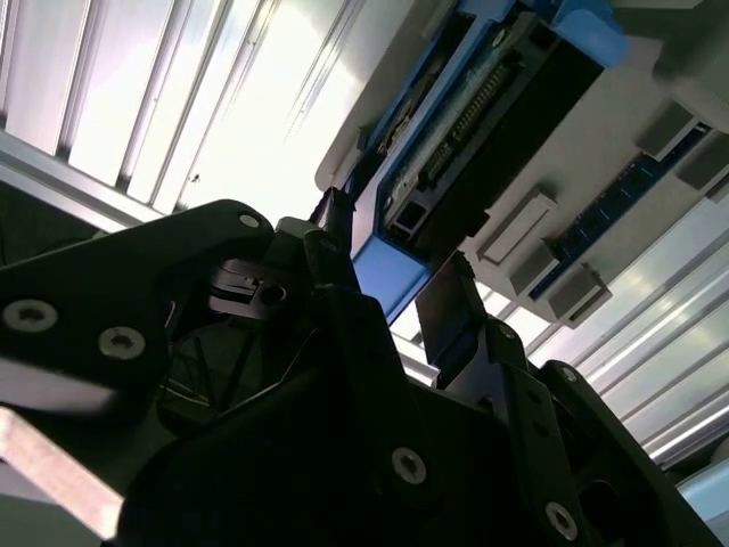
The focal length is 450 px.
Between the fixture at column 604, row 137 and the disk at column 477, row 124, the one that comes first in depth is the disk.
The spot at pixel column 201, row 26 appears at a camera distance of 24.9 cm.
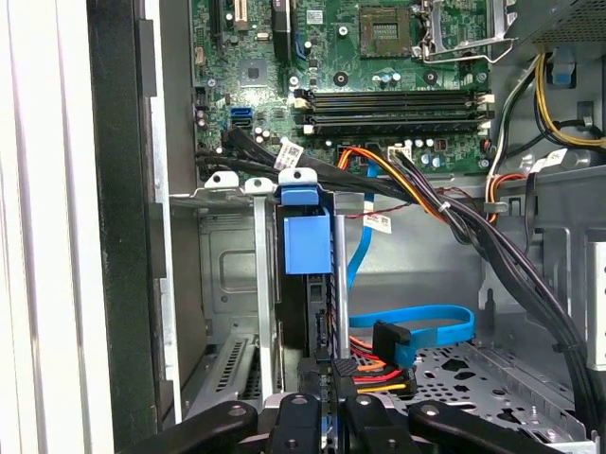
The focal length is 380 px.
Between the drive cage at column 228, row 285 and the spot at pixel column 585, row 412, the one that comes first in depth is the spot at pixel column 585, row 412.
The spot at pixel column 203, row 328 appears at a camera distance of 31.0 cm.
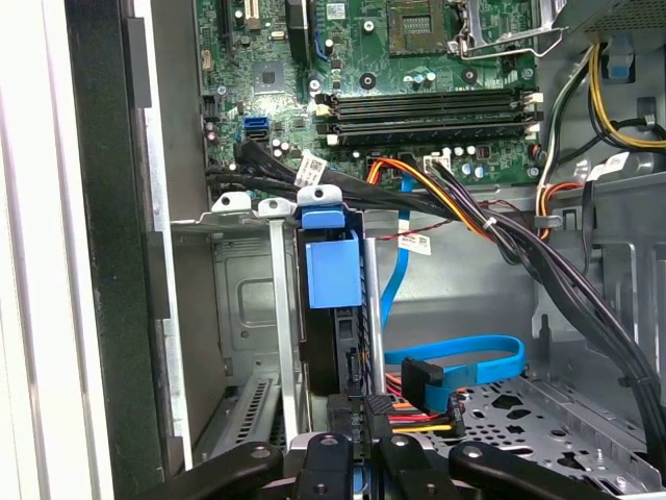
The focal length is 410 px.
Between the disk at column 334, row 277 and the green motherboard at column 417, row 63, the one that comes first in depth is the disk.
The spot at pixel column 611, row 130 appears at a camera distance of 27.4 cm.
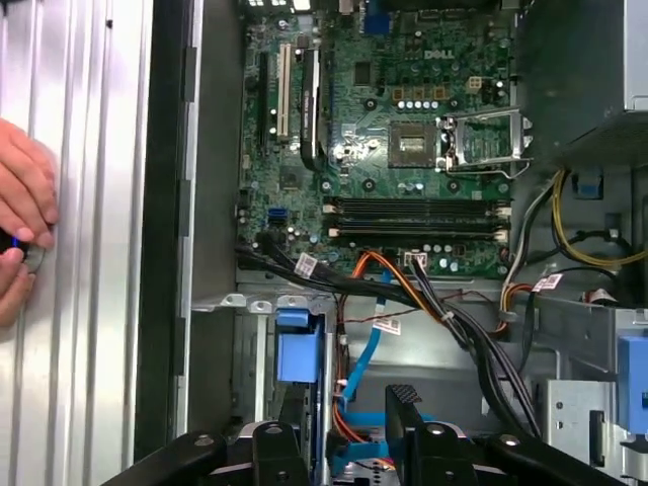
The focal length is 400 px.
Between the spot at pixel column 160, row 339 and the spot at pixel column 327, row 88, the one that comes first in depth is the spot at pixel column 160, row 339.
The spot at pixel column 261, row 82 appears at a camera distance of 37.2 cm.
